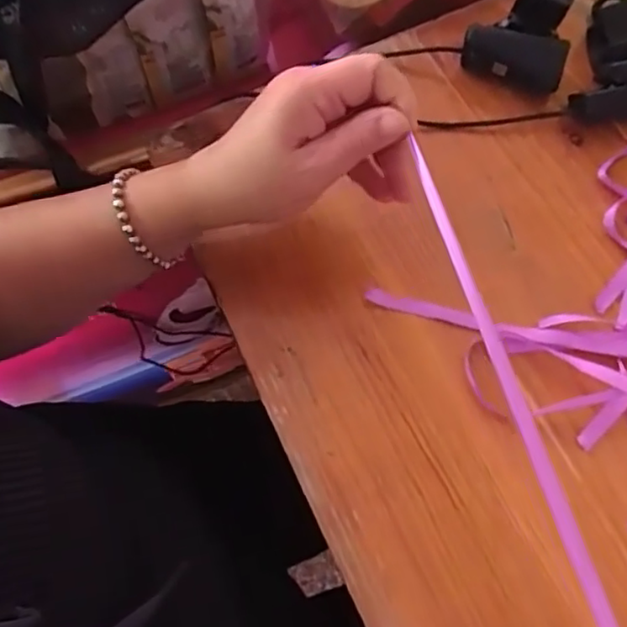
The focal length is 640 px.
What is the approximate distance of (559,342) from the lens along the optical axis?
38.8 centimetres

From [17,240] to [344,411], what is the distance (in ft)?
0.70

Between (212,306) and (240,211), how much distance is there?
1.563 feet

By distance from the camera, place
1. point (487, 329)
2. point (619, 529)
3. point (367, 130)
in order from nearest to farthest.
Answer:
point (367, 130) → point (619, 529) → point (487, 329)

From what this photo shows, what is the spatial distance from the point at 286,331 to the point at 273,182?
0.11 meters

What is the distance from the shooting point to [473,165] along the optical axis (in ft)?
1.49

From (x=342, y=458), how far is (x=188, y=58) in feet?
1.03

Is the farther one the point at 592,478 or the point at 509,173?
the point at 509,173

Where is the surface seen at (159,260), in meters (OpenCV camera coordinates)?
(-0.090, -0.031, 0.372)

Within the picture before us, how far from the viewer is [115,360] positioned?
83.3cm

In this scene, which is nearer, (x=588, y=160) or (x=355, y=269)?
(x=355, y=269)

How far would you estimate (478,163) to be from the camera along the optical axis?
0.45 metres

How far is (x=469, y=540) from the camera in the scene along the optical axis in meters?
0.35

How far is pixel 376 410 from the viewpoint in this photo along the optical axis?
0.38m

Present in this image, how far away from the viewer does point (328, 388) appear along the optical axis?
0.39 meters

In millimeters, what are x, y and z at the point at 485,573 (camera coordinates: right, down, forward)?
(89, 134, 346)

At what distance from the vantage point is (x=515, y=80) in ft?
1.50

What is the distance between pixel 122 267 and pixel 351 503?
0.19 m

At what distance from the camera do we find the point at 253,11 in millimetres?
485

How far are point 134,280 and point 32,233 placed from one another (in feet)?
0.21

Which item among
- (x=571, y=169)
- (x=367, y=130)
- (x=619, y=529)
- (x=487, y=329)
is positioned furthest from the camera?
(x=571, y=169)

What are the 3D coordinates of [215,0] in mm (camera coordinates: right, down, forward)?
(-70, -225, 447)

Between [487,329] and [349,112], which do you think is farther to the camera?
[487,329]
